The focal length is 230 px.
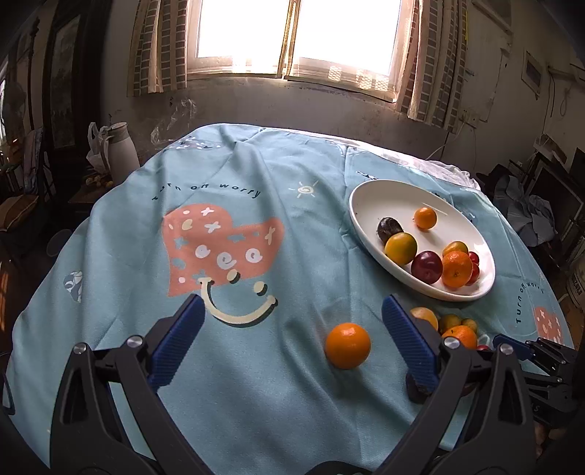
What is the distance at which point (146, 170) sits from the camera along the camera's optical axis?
0.332 meters

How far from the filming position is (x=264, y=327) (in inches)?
7.08

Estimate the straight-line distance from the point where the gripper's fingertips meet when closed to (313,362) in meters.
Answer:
0.073

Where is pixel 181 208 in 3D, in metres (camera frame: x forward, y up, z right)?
(0.267, 0.031, -0.145)

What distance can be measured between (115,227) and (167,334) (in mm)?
234

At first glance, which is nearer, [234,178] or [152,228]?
[152,228]

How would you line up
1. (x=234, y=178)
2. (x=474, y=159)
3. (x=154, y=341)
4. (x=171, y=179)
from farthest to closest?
(x=474, y=159), (x=234, y=178), (x=171, y=179), (x=154, y=341)

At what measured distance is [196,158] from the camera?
395 millimetres

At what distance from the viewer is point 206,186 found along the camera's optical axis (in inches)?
12.72

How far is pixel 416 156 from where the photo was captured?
1045mm

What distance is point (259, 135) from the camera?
0.537 metres

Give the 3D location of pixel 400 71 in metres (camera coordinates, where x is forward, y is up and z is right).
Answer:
(0.735, 0.721, 0.484)

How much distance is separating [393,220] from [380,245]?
0.131 feet

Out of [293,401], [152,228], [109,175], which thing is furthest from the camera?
[109,175]

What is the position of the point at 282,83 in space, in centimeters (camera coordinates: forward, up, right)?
(86.6, 67.5, -4.8)

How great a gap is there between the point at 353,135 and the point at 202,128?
0.749 m

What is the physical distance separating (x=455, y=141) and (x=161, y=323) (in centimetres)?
139.2

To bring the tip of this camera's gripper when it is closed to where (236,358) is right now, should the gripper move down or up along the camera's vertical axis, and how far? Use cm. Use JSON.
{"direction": "down", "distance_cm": 6.3}

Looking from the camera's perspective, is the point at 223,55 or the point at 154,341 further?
the point at 223,55

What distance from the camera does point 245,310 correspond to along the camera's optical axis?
0.190 metres

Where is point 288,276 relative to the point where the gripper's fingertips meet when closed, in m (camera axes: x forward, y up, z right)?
(0.067, -0.005, -0.004)

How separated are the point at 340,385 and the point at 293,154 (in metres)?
0.434

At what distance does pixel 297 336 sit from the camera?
0.165m

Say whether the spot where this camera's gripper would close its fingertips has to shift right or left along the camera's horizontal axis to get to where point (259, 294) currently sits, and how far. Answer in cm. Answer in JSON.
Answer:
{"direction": "left", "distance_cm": 3.1}

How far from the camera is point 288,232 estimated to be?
239 millimetres

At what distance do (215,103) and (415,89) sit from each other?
0.901 m

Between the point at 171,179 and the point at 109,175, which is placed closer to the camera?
the point at 171,179
